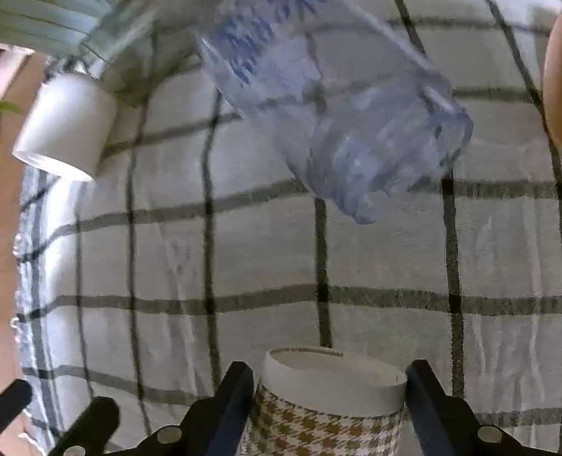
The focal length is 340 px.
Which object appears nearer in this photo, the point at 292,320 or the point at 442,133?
the point at 442,133

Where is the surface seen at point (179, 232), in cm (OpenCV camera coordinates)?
(-5.8, 0.1, 19.0)

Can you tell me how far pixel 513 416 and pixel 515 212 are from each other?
0.308 feet

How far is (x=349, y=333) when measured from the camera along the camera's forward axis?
146mm

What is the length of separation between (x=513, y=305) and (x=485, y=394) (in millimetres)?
42

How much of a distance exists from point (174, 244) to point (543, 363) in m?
0.200

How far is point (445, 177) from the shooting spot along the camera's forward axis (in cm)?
14.2

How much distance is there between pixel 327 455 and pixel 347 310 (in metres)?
0.074

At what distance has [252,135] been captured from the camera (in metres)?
0.183

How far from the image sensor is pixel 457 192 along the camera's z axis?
0.455 feet

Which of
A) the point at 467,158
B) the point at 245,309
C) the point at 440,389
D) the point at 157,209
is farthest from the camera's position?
the point at 157,209

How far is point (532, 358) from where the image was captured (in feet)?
0.367

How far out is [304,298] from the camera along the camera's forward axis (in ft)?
0.515

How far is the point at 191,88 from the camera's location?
210 millimetres

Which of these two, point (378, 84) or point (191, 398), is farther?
point (191, 398)

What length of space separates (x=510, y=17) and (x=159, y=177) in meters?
0.235

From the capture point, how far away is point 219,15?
0.399 feet

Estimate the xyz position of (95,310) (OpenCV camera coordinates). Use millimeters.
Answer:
(-132, 52, 210)

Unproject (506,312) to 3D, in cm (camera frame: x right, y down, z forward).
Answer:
(9.7, 3.4, 12.1)

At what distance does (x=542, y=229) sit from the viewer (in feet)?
0.396

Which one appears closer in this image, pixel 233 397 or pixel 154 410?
pixel 233 397

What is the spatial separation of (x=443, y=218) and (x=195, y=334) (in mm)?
139

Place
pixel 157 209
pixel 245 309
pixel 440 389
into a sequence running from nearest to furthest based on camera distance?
1. pixel 440 389
2. pixel 245 309
3. pixel 157 209
